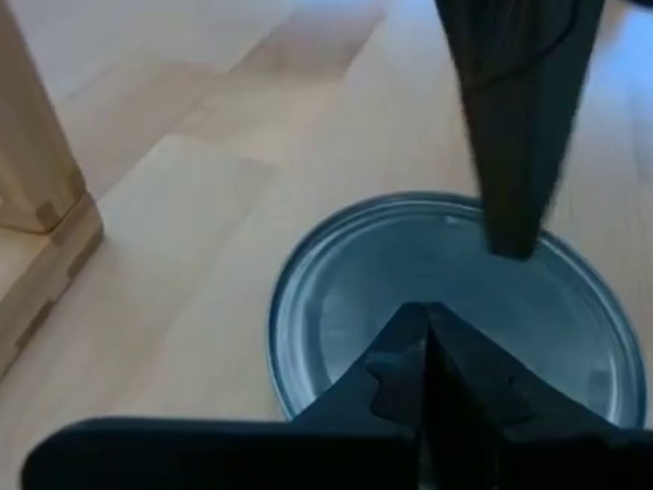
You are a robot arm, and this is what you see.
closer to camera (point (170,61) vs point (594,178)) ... Point (594,178).
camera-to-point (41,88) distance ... 12 centimetres.
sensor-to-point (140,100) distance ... 16 centimetres.
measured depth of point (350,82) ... 17 centimetres.
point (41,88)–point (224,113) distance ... 5 centimetres.
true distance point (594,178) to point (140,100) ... 14 centimetres.
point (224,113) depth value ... 15 centimetres.
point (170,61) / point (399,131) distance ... 8 centimetres.
